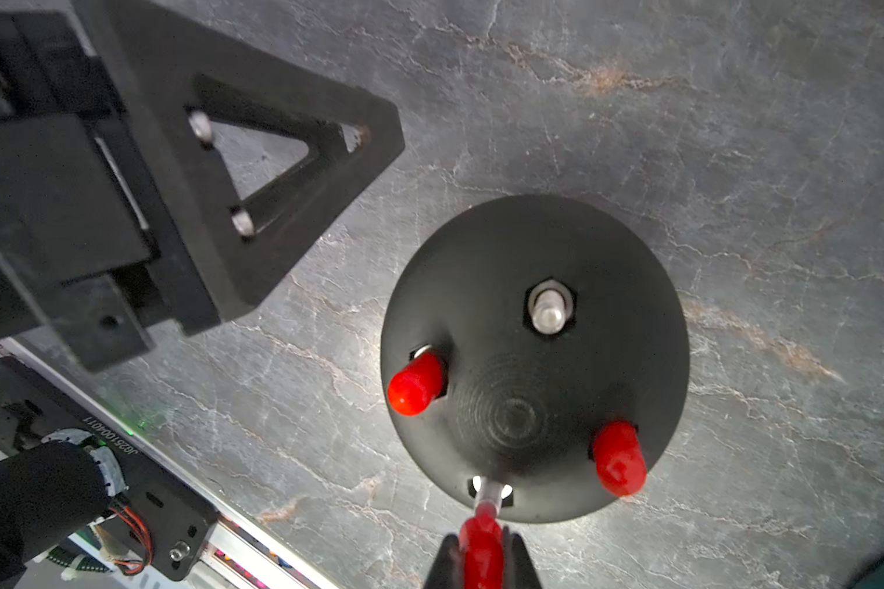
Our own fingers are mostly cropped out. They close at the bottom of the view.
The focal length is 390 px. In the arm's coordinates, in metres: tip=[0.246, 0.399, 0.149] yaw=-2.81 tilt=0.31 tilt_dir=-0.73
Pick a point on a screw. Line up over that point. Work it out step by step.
Screw: pixel (197, 118)
Spot straight below the gripper: (480, 561)
Error right in the picture: about -0.067 m
Error up in the picture: about 0.097 m
Picture right, in the arm's axes = (cos(yaw), sin(yaw)) = (cos(-2.81), sin(-2.81)) = (-0.946, -0.326)
Picture up, in the arm's axes = (-sin(yaw), cos(yaw)) = (0.326, -0.946)
Move = error right * picture right + error up * picture up = -0.067 * (-0.946, -0.326) + 0.097 * (0.326, -0.946) = (0.095, -0.070) m
Goal = tip + move = (0.246, 0.399) + (0.095, -0.070) = (0.341, 0.329) m
Distance to move = sqrt(0.095^2 + (-0.070)^2) = 0.118 m
Already lined up (within 0.02 m)? 0.118 >= 0.02, so no
